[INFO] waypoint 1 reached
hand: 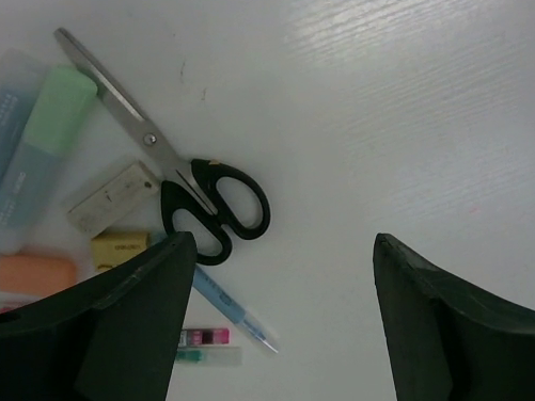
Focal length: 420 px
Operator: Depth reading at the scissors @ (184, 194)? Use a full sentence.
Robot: In camera coordinates, the scissors @ (184, 194) have a depth of 25.3 cm.
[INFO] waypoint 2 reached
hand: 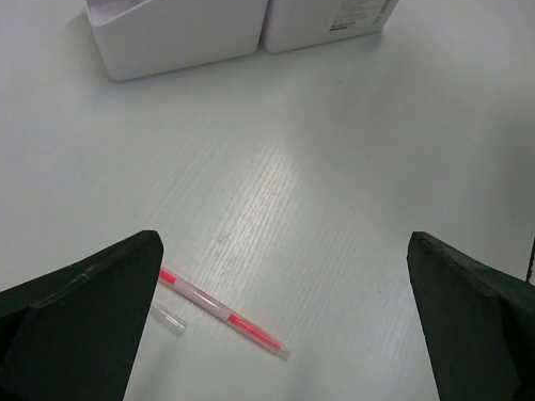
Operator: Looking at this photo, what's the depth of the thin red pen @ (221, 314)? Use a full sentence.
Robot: The depth at the thin red pen @ (221, 314) is 31.6 cm.
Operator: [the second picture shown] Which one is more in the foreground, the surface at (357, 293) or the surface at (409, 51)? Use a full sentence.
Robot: Comparing the surface at (357, 293) with the surface at (409, 51), the nearer to the camera is the surface at (357, 293).
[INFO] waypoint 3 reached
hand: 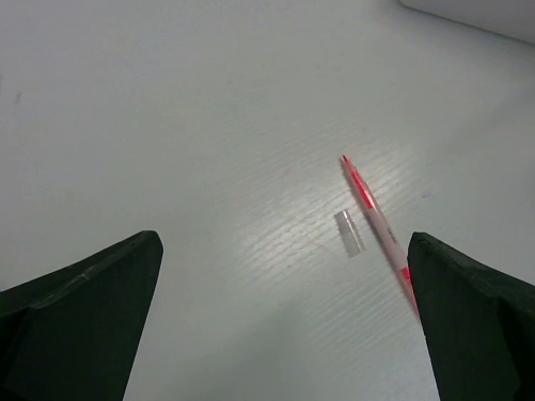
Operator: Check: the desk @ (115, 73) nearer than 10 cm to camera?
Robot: Nope
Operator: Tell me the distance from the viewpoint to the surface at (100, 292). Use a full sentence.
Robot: The surface at (100, 292) is at a depth of 11.0 cm.
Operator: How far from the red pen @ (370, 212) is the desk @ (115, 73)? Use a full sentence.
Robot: The direct distance between the desk @ (115, 73) and the red pen @ (370, 212) works out to 21.1 cm.
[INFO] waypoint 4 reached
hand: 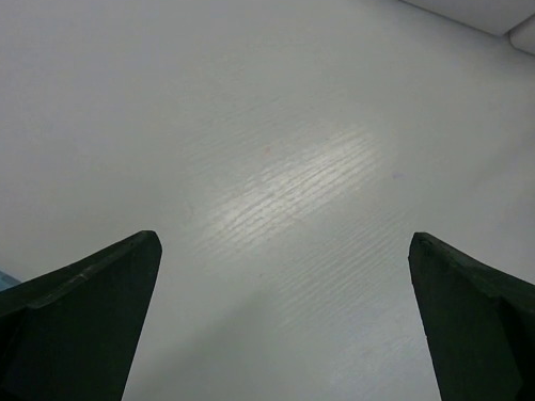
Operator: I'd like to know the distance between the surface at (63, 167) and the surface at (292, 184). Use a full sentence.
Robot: The segment joining the surface at (63, 167) and the surface at (292, 184) has a length of 15.7 cm.
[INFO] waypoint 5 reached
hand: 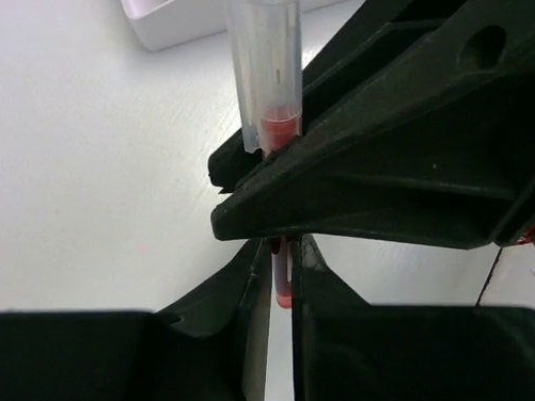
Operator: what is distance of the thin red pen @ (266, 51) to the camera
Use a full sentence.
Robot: The distance between the camera and the thin red pen @ (266, 51) comes out to 10.3 cm.
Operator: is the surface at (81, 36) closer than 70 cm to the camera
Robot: Yep
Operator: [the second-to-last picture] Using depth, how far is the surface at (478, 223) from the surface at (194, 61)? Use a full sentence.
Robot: Measured in 3D, the distance from the surface at (478, 223) to the surface at (194, 61) is 26.8 cm.
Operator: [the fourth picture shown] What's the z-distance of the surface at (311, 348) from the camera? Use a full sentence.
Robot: The range from the camera to the surface at (311, 348) is 29.7 cm.
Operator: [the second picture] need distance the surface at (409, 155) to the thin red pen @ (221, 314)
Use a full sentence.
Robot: Measured point to point, the surface at (409, 155) and the thin red pen @ (221, 314) are 22.9 cm apart.
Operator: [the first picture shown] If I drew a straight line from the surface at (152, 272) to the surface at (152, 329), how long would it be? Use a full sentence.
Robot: The distance separating the surface at (152, 272) and the surface at (152, 329) is roughly 1.5 cm.
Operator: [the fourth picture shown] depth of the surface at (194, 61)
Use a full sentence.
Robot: The surface at (194, 61) appears at a camera distance of 31.7 cm.
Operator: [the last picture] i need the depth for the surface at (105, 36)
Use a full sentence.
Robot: The surface at (105, 36) appears at a camera distance of 39.8 cm.
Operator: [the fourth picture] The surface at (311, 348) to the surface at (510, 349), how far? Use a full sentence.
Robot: The distance separating the surface at (311, 348) and the surface at (510, 349) is roughly 23.3 cm.
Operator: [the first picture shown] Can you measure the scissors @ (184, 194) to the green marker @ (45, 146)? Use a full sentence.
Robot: The green marker @ (45, 146) lies at a distance from the scissors @ (184, 194) of about 7.7 cm.
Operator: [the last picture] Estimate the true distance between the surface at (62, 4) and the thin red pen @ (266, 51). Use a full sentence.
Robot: The estimated distance from the thin red pen @ (266, 51) to the surface at (62, 4) is 37.7 cm.
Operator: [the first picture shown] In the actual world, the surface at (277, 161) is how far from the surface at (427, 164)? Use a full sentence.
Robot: The 3D distance between the surface at (277, 161) and the surface at (427, 164) comes to 9.6 cm.
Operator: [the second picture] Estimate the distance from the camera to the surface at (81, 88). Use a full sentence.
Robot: Along the camera's viewing axis, the surface at (81, 88) is 37.1 cm out.
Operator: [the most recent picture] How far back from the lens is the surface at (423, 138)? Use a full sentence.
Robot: The estimated depth of the surface at (423, 138) from the camera is 9.6 cm.
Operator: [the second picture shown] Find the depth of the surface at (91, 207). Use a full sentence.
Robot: The distance from the camera to the surface at (91, 207) is 33.5 cm.
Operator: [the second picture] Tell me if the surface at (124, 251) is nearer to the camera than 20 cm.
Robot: Yep
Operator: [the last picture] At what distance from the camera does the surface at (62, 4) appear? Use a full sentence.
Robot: The camera sees the surface at (62, 4) at a depth of 39.6 cm.
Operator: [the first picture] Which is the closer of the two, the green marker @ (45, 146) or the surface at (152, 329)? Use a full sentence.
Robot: For the green marker @ (45, 146) versus the surface at (152, 329), closer to the camera is the surface at (152, 329).
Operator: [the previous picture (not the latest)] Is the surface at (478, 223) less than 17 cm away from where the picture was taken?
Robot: Nope
